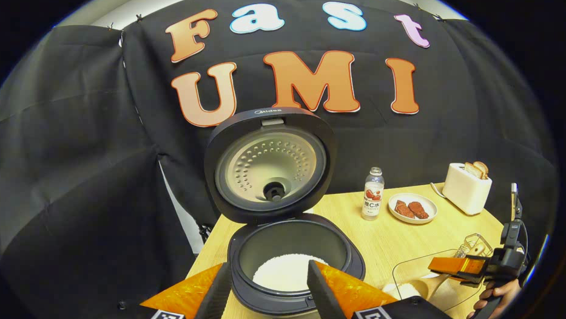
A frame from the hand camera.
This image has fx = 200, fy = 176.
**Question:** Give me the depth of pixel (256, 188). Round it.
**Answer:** Roughly 36 cm.

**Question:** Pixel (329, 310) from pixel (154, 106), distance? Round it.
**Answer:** Roughly 101 cm.

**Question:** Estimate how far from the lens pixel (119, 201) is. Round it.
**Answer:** Roughly 57 cm.

